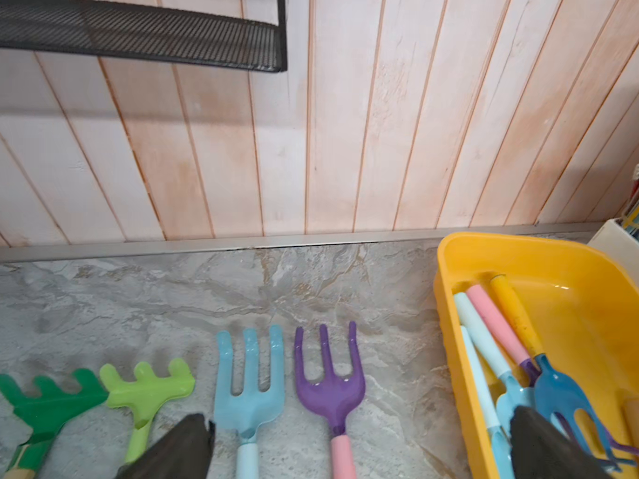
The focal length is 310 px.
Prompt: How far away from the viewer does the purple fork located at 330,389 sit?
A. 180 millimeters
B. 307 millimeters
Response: B

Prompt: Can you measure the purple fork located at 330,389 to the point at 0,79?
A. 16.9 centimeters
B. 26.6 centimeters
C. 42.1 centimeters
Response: C

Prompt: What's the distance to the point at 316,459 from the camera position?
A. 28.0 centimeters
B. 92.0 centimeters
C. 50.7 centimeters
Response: A

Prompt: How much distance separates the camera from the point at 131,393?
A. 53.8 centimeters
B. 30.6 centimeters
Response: B

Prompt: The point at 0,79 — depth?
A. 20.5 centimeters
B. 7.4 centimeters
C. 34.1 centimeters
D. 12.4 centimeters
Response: C

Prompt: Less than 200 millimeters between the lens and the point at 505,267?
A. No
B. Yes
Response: A

